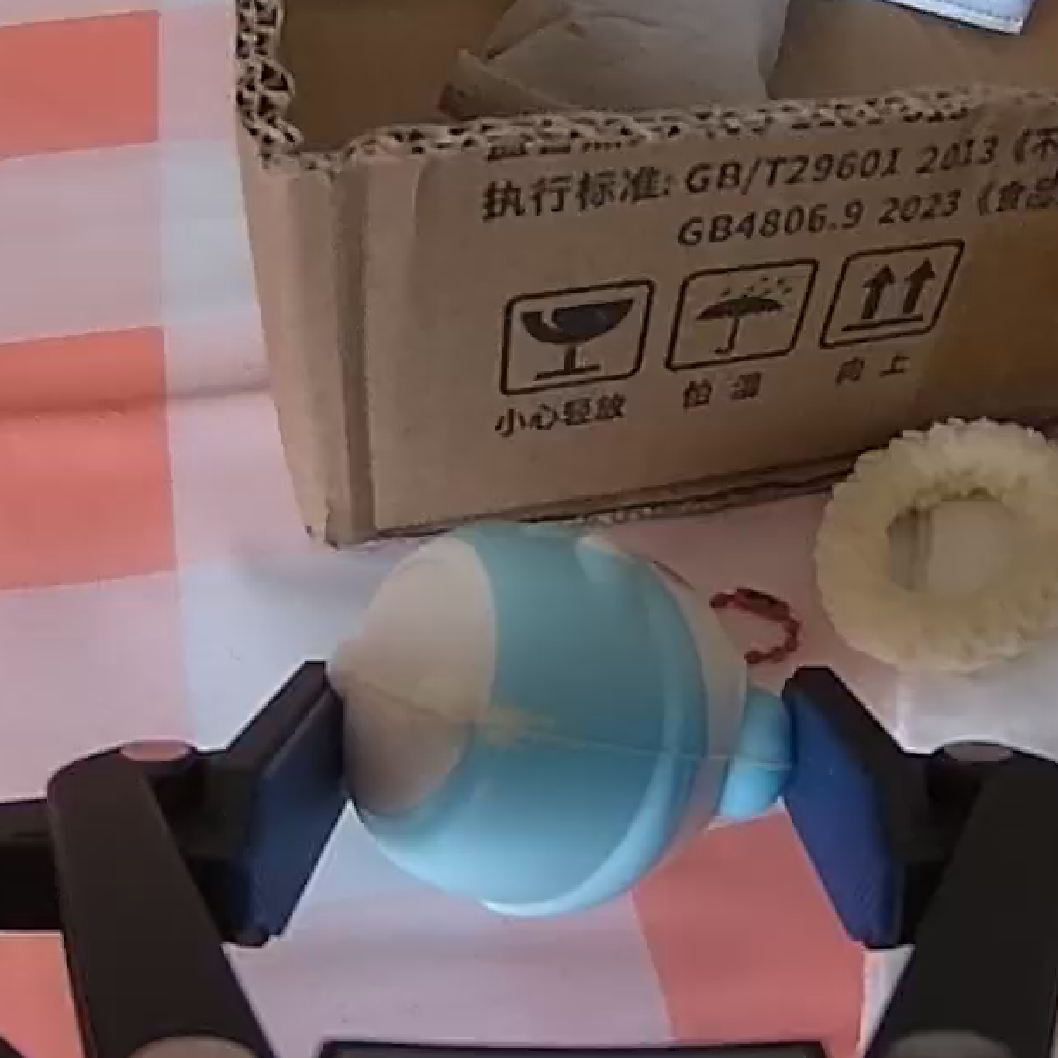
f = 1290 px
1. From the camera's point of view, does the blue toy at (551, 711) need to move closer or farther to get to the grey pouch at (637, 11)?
Farther.
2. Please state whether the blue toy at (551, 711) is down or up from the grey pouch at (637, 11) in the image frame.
Down.
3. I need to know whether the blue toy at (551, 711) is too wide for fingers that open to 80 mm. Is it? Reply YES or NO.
NO.
